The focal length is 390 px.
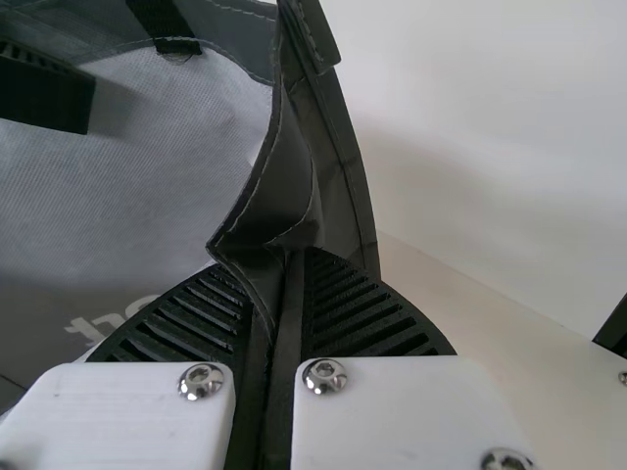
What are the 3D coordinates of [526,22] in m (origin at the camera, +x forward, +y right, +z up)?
(0.235, 0.131, 0.131)

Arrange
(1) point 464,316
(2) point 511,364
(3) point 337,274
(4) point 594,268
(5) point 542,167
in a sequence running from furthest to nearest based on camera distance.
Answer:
(1) point 464,316
(2) point 511,364
(4) point 594,268
(5) point 542,167
(3) point 337,274

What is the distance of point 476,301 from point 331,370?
40.8 cm

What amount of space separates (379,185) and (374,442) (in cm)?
41.2

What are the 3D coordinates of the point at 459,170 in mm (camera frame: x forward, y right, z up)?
(351, 133, 58)

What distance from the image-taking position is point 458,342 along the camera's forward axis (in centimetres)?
40.4

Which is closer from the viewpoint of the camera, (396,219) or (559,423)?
(559,423)

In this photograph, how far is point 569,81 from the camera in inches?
9.39

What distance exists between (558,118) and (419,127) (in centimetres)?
11.8

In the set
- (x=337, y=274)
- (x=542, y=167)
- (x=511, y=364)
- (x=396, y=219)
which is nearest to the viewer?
(x=337, y=274)

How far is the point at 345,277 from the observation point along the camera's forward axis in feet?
0.34

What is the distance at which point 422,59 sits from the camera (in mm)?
305

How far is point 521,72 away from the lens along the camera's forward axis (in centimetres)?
25.8

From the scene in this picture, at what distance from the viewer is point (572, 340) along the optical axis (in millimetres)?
380

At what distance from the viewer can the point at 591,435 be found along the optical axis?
12.96 inches

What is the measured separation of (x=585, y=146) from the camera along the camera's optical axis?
25.7 centimetres

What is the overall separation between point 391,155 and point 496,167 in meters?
0.11

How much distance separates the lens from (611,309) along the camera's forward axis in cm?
33.3

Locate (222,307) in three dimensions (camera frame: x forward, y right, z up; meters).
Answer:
(0.090, -0.021, -0.017)

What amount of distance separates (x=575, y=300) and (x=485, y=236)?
98mm

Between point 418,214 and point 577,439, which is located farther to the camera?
point 418,214

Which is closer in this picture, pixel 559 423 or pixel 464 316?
pixel 559 423

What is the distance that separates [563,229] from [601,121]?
102 mm
